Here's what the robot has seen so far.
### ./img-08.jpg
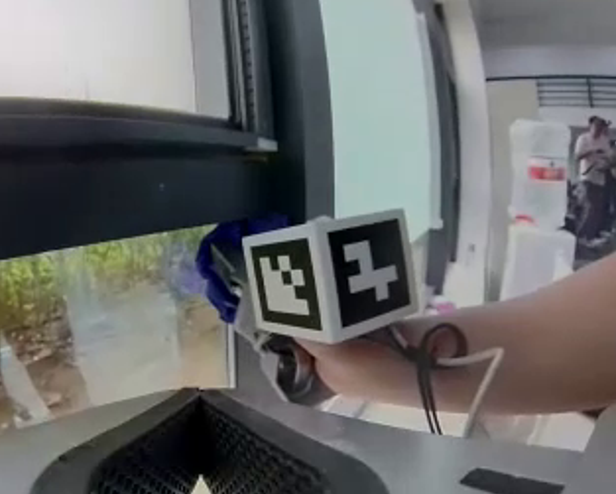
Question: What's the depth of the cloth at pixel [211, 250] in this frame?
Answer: About 312mm.

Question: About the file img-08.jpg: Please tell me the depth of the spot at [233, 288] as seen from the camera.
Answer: About 303mm.

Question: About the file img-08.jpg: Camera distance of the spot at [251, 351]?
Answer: About 425mm.

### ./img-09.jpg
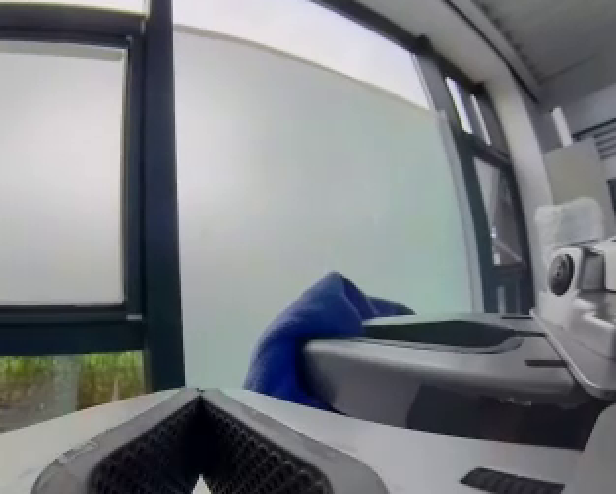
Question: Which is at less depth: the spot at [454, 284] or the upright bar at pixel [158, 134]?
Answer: The upright bar at pixel [158, 134].

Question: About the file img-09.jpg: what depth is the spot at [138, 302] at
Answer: About 554mm.

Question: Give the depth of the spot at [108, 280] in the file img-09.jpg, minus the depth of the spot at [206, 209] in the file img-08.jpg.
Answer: 304mm.

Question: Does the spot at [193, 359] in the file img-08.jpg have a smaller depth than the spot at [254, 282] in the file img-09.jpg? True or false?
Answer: True.

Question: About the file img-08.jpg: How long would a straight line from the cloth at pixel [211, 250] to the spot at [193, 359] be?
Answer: About 198mm.

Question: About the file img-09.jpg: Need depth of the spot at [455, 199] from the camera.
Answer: About 1639mm.

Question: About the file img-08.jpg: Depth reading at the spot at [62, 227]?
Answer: About 145mm.

